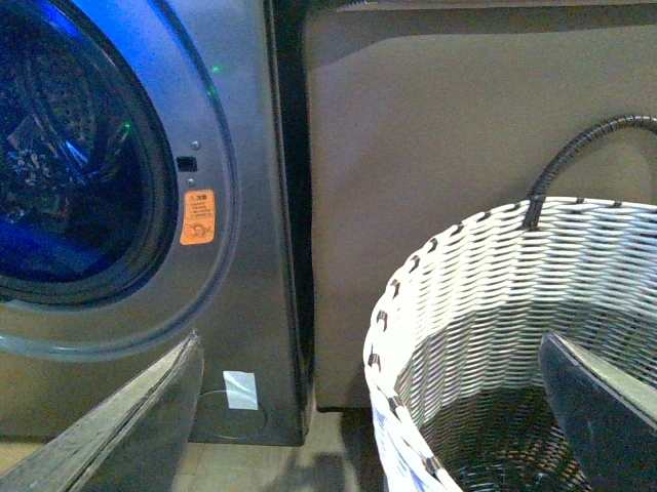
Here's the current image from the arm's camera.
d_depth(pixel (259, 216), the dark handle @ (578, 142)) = 6.6 centimetres
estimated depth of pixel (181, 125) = 37.8 centimetres
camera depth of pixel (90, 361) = 55.5 centimetres
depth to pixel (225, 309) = 48.1 centimetres
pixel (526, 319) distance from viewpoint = 44.3 centimetres
